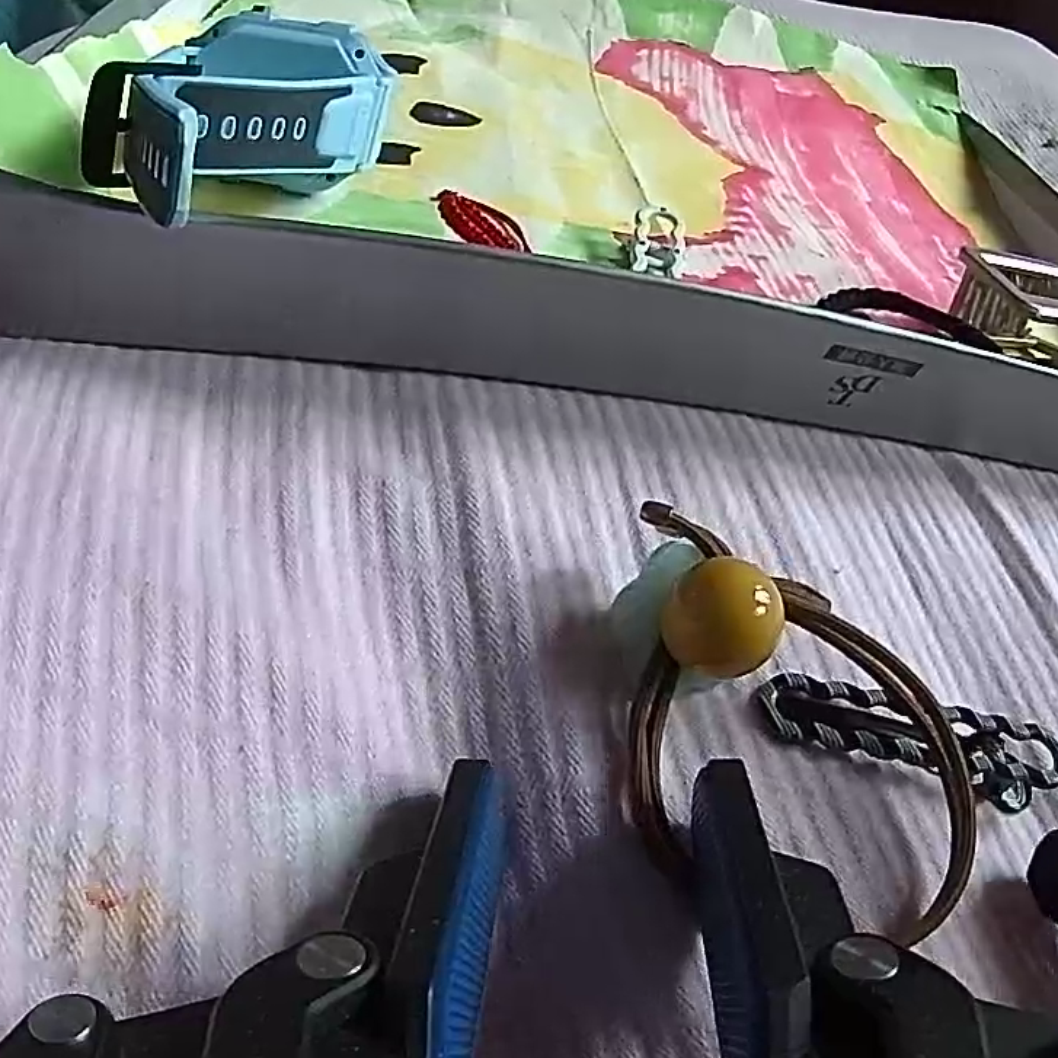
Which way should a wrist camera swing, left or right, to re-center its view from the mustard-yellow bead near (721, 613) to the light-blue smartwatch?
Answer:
left
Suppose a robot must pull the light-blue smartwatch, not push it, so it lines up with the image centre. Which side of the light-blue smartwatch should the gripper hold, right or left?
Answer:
right
